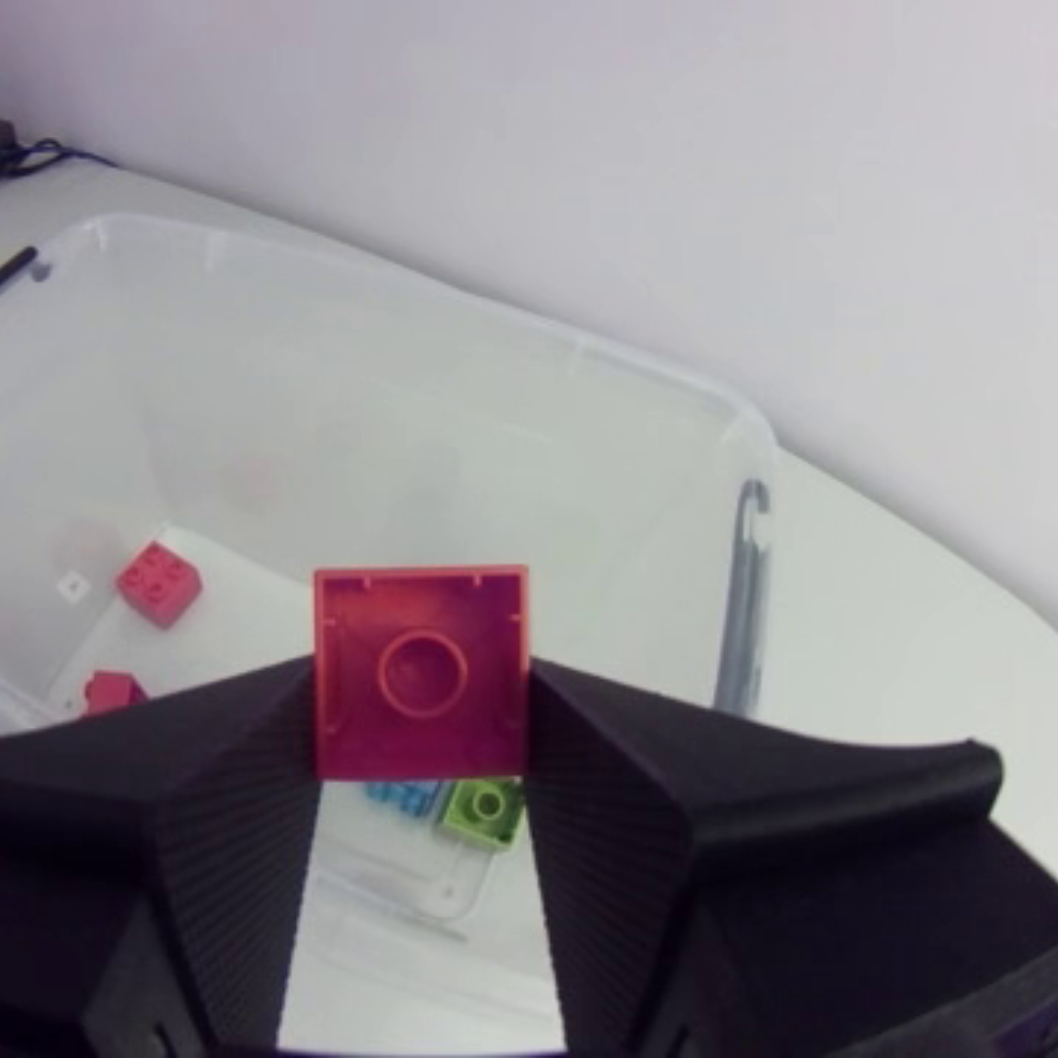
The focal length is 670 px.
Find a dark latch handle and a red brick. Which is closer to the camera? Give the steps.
Dark latch handle: at (745, 601), depth ≈ 16.9 cm
Red brick: at (418, 662), depth ≈ 9.8 cm
Depths: 9.8 < 16.9
Closer: red brick
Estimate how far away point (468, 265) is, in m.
0.527
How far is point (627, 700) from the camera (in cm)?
7.3
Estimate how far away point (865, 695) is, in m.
0.326
